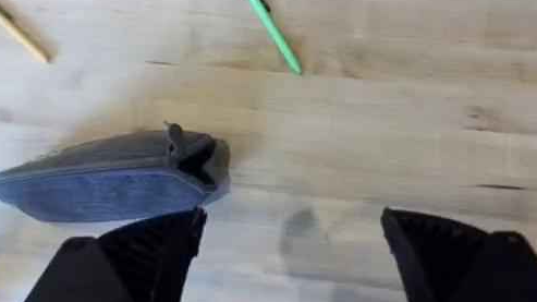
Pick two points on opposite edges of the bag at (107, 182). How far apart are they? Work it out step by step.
True span ≈ 23.5 cm
Edge pixels: (11, 203), (228, 156)
Apparent span = √((228 − 11)² + (203 − 156)²) = 222 px
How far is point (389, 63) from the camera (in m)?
0.448
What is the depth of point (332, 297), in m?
0.440
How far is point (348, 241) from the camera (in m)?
0.441
